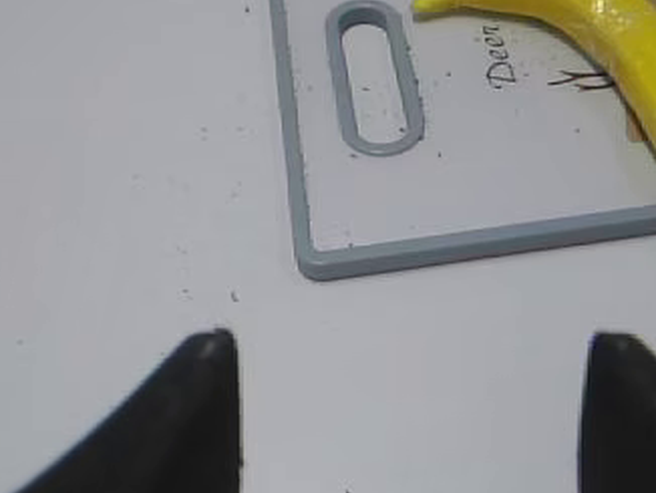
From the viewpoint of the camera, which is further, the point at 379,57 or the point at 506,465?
the point at 379,57

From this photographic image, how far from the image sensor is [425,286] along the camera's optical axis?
42.4cm

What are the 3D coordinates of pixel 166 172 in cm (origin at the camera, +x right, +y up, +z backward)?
(-7.7, 3.6, -47.4)

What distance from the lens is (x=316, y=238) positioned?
0.44 metres

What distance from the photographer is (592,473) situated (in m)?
0.12

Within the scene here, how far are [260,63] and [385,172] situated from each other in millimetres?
103

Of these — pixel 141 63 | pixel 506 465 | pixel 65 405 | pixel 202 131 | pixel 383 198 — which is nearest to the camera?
pixel 506 465

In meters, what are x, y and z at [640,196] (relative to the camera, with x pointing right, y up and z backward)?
(0.140, 0.022, -0.437)

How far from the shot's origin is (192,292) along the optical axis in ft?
1.42

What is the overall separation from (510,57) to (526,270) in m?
0.13

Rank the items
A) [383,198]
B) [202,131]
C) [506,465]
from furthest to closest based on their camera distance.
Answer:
[202,131]
[383,198]
[506,465]

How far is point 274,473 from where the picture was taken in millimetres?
382

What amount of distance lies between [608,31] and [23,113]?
29.2 cm

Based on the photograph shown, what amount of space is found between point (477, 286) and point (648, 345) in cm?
7.3

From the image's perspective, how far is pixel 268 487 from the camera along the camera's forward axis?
379mm

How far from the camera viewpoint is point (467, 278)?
0.42m

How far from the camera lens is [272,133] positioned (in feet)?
1.58

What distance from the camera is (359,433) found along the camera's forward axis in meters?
0.39

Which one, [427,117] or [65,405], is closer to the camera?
[65,405]

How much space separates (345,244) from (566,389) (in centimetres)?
11.2

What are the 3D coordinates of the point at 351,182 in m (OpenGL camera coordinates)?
(0.011, 0.030, -0.457)

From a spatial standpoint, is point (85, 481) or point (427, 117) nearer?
point (85, 481)

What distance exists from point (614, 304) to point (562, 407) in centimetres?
5.3
